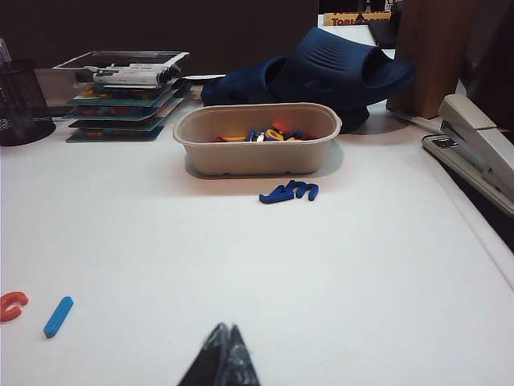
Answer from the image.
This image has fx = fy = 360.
Input: Give me the side offset to the stapler near 473,148, measured from the fingertips.
Output: right 22.2 centimetres
Input: how far in front of the tool tip is the stapler near 473,148, along the approach
Output: 29.0 centimetres
